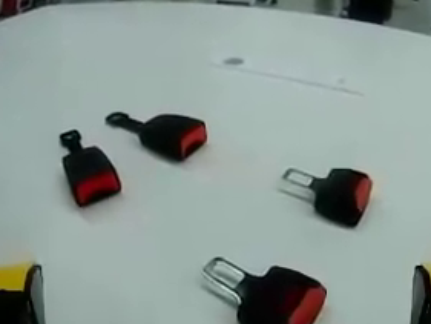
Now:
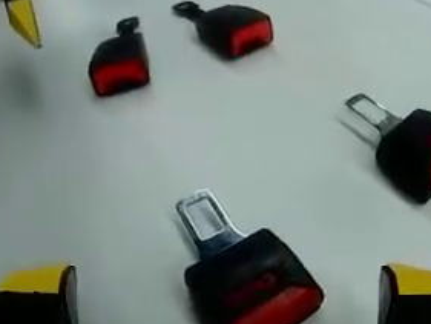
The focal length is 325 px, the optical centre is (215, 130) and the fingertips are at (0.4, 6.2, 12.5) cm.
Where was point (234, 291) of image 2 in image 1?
[283, 300]
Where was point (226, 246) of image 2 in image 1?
[259, 278]
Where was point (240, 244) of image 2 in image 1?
[266, 278]
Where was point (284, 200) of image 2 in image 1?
[263, 248]
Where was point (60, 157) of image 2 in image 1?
[72, 263]
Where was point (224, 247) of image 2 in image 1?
[260, 279]
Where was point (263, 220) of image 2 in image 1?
[261, 264]
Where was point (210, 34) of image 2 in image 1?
[153, 141]
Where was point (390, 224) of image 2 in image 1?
[337, 246]
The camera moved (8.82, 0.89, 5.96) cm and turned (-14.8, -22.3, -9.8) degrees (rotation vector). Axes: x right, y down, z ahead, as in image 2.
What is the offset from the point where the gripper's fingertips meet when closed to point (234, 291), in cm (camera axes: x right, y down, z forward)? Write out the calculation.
Match in image 1: (283, 300)
Lens distortion: significant, but it mostly cancels in the depth
Without the rotation = (283, 300) rotated by (14.8, 22.3, 9.8) degrees = (392, 240)
Parallax in x = 392 - 234 = 158 px
Pixels from centre = 392 - 215 = 177 px
Depth = (focal length · move right - pixels from centre · move ahead) / parallax = (325 · 8.82 - 177 · 5.96) / 158 = (2866.5 - 1054.92) / 158 = 1811.58 / 158 = 11.5 cm
Right of the camera ≈ 0.7 cm
Down from the camera ≈ 6.3 cm
From the fingertips = (right, down, depth) - fingertips = (0.7, 6.3, 11.5) - (0.4, 6.2, 12.5) = (0.3, 0.1, -1.0) cm
Between the fingers? yes
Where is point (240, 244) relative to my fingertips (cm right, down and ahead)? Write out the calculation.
Match in image 1: (266, 278)
Lens distortion: significant, but it mostly cancels in the depth
Without the rotation = (266, 278) rotated by (14.8, 22.3, 9.8) degrees = (378, 215)
Parallax in x = 378 - 240 = 138 px
Pixels from centre = 378 - 215 = 163 px
Depth = (focal length · move right - pixels from centre · move ahead) / parallax = (325 · 8.82 - 163 · 5.96) / 138 = (2866.5 - 971.48) / 138 = 1895.02 / 138 = 13.7 cm
Right of the camera ≈ 1.1 cm
Down from the camera ≈ 5.1 cm
From the fingertips = (right, down, depth) - fingertips = (1.1, 5.1, 13.7) - (0.4, 6.2, 12.5) = (0.7, -1.1, 1.2) cm
Between the fingers? maybe
